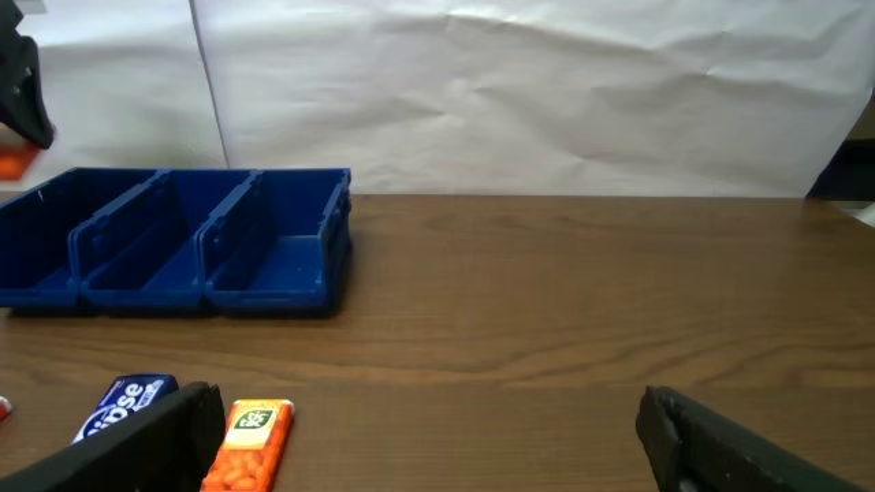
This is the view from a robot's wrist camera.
When adding a border on one side to centre the blue pack seen at column 123, row 402, which side is left without a border, left or right?
(1) right
(2) left
(1) right
A stop to keep the blue pack seen at column 123, row 402 from being shoved away by the gripper should go on which side of the blue pack seen at column 123, row 402, right or left, in the camera's view?
(1) right
(2) left
(2) left
